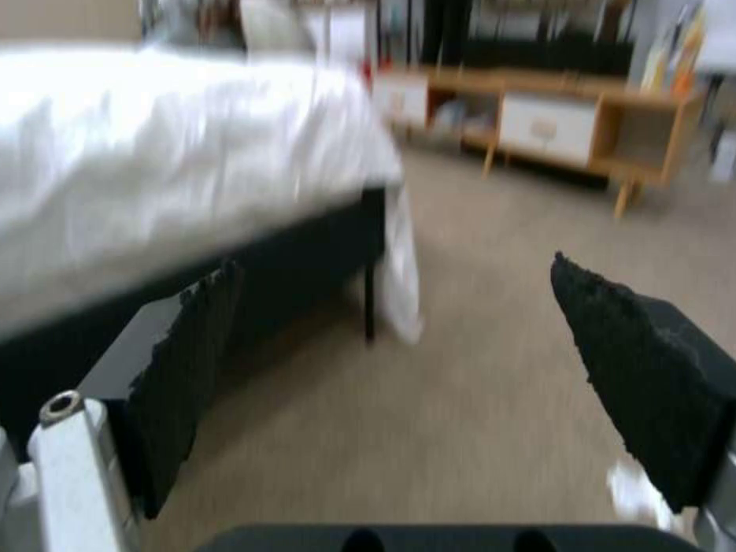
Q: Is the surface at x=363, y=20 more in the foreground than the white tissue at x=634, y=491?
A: No
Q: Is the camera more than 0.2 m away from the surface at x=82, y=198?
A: Yes
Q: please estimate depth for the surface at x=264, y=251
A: About 0.753 m
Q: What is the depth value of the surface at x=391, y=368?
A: About 0.964 m
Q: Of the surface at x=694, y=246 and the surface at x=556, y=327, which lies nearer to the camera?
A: The surface at x=556, y=327
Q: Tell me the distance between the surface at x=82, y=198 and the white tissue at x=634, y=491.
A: About 0.956 m
